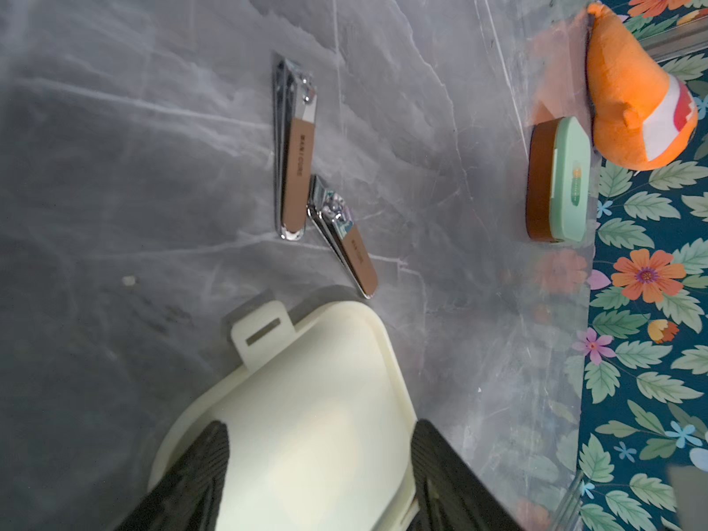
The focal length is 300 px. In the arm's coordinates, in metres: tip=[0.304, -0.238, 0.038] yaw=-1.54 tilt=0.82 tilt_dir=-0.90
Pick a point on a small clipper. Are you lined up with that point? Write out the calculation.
Small clipper: at (328, 211)
Going straight down, the gripper lands at: (281, 405)
Error right in the picture ≈ 0.019 m
Error up in the picture ≈ 0.070 m
Picture right, in the arm's axes = (cos(yaw), sin(yaw)) = (cos(-1.54), sin(-1.54)) = (0.031, -1.000)
Picture up, in the arm's axes = (-sin(yaw), cos(yaw)) = (1.000, 0.031)
Move = error right × picture right + error up × picture up = 0.019 × (0.031, -1.000) + 0.070 × (1.000, 0.031) = (0.071, -0.017) m
New position = tip + move = (0.304, -0.238) + (0.071, -0.017) = (0.375, -0.255) m
Length of the move = √(0.071² + (-0.017)²) = 0.073 m
Lined up (within 0.02 m)? 0.073 ≥ 0.02, so no
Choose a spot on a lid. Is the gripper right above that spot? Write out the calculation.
Lid: at (571, 167)
Going straight down, the gripper lands at: (281, 405)
Error right in the picture ≈ 0.301 m
Error up in the picture ≈ 0.134 m
Picture right, in the arm's axes = (cos(yaw), sin(yaw)) = (cos(-1.54), sin(-1.54)) = (0.031, -1.000)
Picture up, in the arm's axes = (-sin(yaw), cos(yaw)) = (1.000, 0.031)
Move = error right × picture right + error up × picture up = 0.301 × (0.031, -1.000) + 0.134 × (1.000, 0.031) = (0.143, -0.297) m
New position = tip + move = (0.304, -0.238) + (0.143, -0.297) = (0.447, -0.535) m
Length of the move = √(0.143² + (-0.297)²) = 0.330 m
Lined up (within 0.02 m)? 0.330 ≥ 0.02, so no
